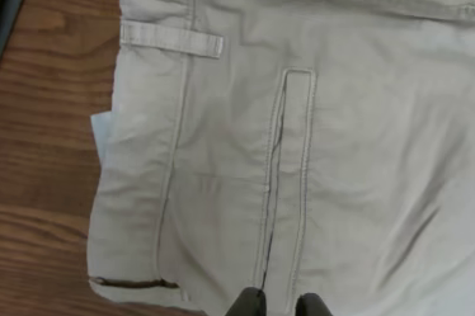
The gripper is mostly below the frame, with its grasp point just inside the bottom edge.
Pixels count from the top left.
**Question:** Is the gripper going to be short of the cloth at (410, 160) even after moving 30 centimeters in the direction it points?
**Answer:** No

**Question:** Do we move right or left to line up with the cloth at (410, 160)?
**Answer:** Right, no doubt.

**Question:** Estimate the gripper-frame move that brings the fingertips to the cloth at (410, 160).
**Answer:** The gripper should go 7.5 centimeters right, 3.3 centimeters down and 14.7 centimeters forward.

